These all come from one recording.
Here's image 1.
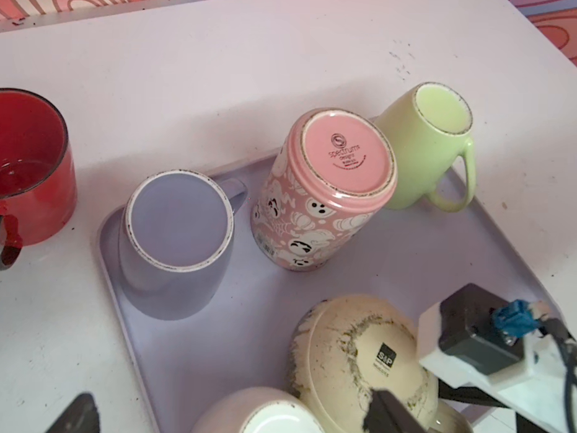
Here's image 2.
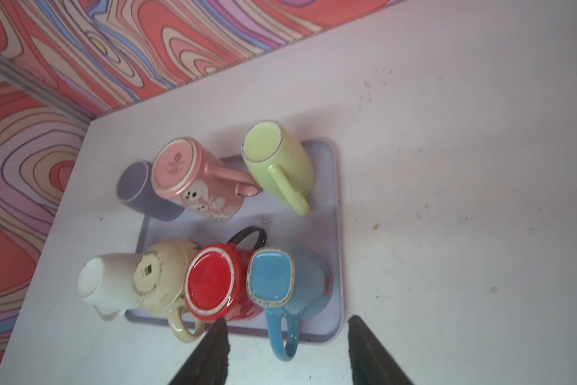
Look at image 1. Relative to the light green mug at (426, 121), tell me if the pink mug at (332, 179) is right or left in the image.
Left
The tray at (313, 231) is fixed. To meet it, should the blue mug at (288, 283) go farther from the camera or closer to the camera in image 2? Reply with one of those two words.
Farther
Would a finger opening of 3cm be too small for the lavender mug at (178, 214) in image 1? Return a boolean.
True
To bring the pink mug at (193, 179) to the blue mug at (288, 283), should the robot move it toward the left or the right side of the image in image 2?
Right
